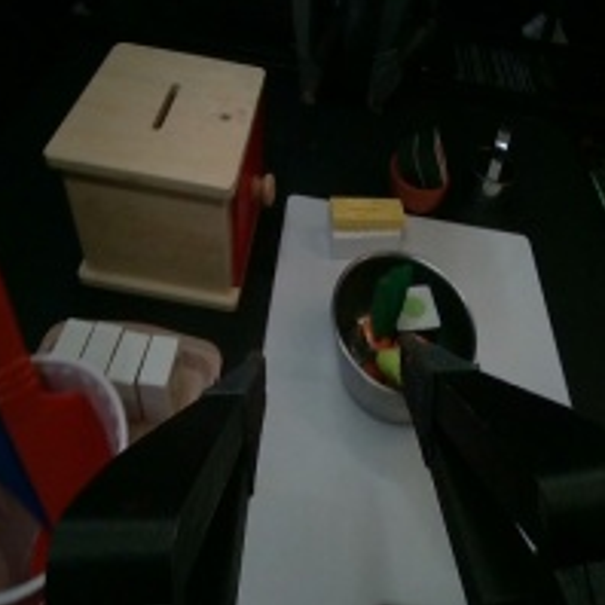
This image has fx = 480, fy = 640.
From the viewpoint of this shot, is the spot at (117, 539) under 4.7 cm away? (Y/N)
N.
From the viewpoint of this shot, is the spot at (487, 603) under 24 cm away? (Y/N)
Y.
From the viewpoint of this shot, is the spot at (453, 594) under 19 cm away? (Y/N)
N.
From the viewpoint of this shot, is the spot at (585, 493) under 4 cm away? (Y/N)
N.
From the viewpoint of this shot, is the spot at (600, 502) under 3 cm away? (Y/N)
N.
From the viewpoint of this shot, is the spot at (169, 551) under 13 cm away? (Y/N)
Y.
